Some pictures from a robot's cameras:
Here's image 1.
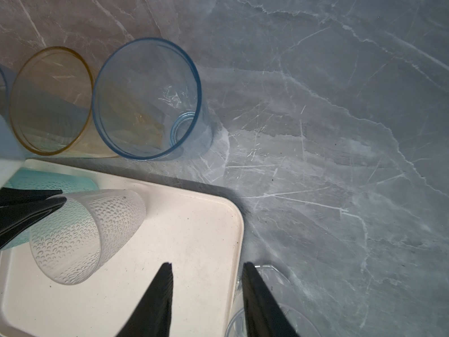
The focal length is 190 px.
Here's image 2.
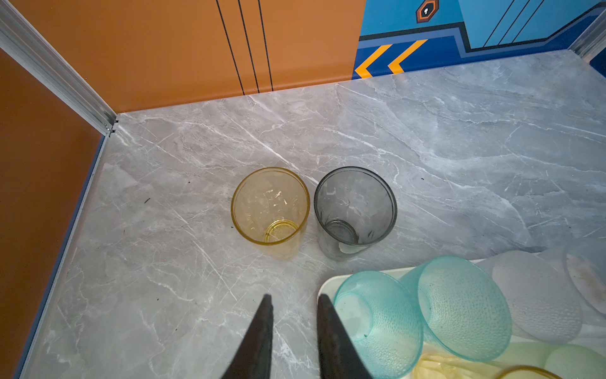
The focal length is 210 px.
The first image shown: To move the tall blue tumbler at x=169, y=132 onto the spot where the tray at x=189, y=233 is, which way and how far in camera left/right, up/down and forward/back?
right 32 mm / down 134 mm / back 18 mm
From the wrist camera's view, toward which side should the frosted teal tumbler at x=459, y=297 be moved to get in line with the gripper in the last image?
left
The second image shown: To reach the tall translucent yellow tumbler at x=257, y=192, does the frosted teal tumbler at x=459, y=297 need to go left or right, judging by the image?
left
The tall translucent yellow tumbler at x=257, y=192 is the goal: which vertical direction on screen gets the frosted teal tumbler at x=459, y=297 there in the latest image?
up
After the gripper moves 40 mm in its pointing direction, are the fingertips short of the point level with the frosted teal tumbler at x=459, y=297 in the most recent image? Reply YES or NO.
YES
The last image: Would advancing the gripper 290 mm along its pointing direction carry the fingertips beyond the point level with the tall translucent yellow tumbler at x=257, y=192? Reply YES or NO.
YES
